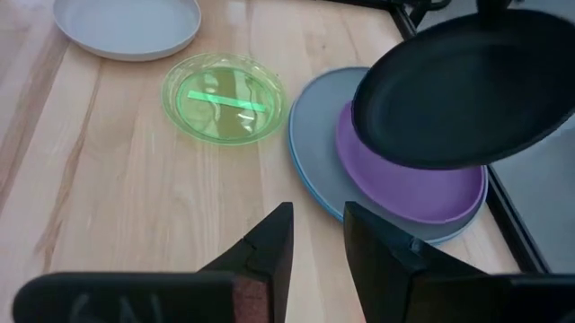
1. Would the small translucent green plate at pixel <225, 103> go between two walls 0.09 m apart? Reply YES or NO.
NO
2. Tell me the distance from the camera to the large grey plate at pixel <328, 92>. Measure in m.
About 0.408 m
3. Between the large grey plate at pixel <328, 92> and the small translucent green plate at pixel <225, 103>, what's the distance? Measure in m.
About 0.143 m
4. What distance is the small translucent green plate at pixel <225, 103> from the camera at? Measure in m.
About 0.374 m
